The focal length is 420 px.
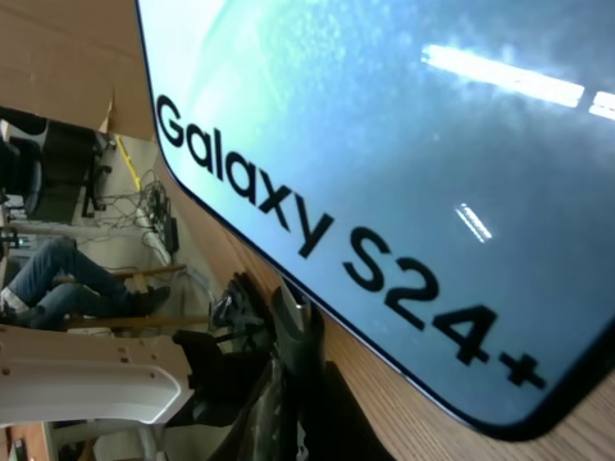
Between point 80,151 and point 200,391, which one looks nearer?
point 200,391

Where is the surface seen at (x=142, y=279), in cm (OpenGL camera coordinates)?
(-89.6, -26.8, -227.2)

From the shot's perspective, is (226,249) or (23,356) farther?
(226,249)

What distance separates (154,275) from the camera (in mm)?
2290

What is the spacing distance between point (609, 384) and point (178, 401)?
0.335 meters

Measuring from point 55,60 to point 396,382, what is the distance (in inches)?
26.29

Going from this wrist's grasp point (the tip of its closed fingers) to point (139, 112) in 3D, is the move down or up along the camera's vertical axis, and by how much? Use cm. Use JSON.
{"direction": "up", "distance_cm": 24.8}

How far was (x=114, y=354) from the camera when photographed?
1.102 ft

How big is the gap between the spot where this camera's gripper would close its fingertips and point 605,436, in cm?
29.6

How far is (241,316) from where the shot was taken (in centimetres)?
54.5

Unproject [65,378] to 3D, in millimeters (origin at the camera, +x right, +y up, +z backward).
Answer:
(-172, -105, -296)

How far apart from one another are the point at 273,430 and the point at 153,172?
104.02 inches

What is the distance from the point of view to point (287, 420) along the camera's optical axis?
6.6 centimetres

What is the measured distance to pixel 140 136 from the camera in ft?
2.548

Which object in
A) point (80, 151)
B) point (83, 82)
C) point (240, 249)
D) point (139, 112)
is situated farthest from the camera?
point (80, 151)

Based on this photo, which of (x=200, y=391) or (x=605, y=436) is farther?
(x=200, y=391)

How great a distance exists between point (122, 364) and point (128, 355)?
0.014m

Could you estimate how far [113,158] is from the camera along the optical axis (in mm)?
3036

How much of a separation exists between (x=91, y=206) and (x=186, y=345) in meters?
3.251

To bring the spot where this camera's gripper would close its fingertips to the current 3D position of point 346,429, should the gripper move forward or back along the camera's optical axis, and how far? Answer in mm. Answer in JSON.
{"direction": "back", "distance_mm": 32}

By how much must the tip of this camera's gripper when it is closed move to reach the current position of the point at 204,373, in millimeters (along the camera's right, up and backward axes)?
(-97, -99, -294)

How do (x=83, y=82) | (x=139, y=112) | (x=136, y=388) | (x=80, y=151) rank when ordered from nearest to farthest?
(x=136, y=388), (x=83, y=82), (x=139, y=112), (x=80, y=151)

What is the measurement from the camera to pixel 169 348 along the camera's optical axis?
386 mm

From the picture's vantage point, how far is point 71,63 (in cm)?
65.1

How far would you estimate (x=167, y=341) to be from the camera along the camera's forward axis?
1.291ft

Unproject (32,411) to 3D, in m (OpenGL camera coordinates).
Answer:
(-0.190, -0.125, -0.288)

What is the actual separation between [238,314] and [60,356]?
0.265 m
